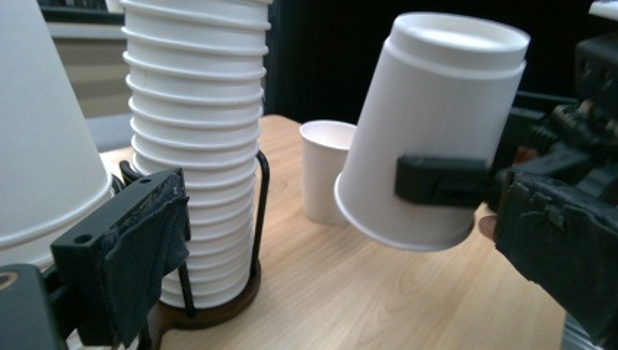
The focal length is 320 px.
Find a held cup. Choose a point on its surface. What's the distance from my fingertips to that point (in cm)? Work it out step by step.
Where the fingertips would meet: pixel (335, 196), depth ≈ 11.4 cm
Held cup: pixel (437, 131), depth ≈ 14.4 cm
Ahead = object depth − fingertip depth = 14.4 − 11.4 = 3.0 cm
Right of the fingertips ≈ 4.9 cm
Down from the fingertips ≈ -2.7 cm
Straight-line distance = √(ahead² + right² + down²) = √(3.0² + 4.9² + (-2.7)²) = 6.3 cm
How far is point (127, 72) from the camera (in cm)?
150.2
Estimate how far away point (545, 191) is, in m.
0.074
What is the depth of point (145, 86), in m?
0.179
